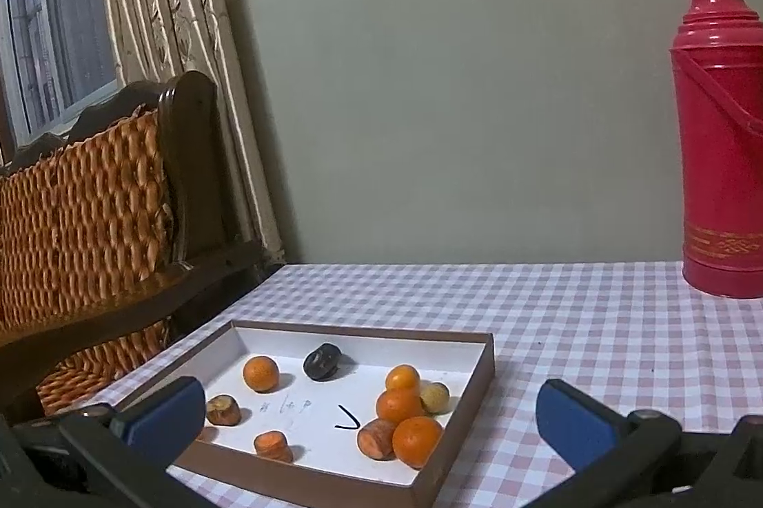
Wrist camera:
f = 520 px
Side to side, the width of the orange at pixel (417,436) is about 32 mm.
distance from the shallow brown box at pixel (329,475) to the orange at pixel (417,436) is roughly 75 mm
